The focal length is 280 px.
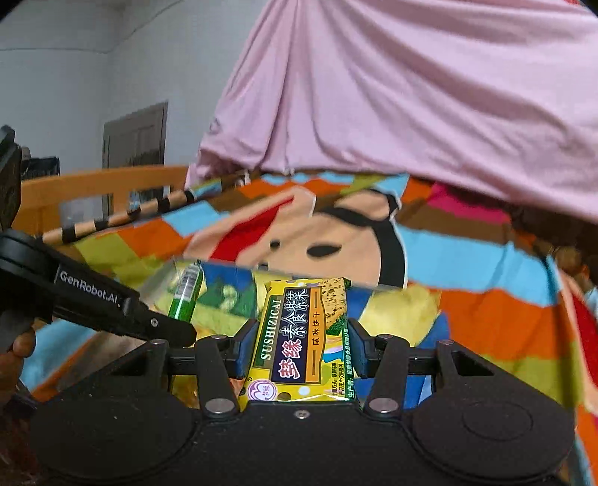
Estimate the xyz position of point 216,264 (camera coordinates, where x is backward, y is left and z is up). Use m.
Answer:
(-0.364, 0.116, -0.009)

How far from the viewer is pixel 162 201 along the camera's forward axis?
0.511 m

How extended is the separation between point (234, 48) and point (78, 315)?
1.273 metres

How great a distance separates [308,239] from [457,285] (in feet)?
0.700

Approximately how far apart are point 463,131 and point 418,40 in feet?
0.843

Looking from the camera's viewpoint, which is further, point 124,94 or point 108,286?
point 124,94

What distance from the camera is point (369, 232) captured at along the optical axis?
1.275ft

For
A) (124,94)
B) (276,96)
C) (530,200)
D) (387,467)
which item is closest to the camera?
(387,467)

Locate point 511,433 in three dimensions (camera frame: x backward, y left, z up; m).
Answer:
(-0.037, -0.043, -0.036)

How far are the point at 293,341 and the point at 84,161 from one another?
2536mm

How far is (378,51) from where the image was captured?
21.04 inches

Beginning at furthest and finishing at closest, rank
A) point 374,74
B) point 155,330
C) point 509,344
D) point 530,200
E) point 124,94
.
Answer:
1. point 124,94
2. point 374,74
3. point 530,200
4. point 509,344
5. point 155,330

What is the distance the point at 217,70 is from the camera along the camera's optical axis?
1.003 metres

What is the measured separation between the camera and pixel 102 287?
10.4 centimetres

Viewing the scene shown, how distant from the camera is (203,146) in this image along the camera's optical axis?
66.4 centimetres

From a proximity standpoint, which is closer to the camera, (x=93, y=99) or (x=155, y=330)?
(x=155, y=330)

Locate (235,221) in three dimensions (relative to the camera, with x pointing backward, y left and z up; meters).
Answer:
(-0.418, 0.103, 0.056)

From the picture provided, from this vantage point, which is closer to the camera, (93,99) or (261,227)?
(261,227)

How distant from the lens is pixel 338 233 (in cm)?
39.5

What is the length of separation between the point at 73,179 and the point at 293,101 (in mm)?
614

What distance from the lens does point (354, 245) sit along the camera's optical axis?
14.97 inches

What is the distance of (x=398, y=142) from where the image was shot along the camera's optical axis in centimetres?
50.9

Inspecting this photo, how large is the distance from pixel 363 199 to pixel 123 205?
53.9cm
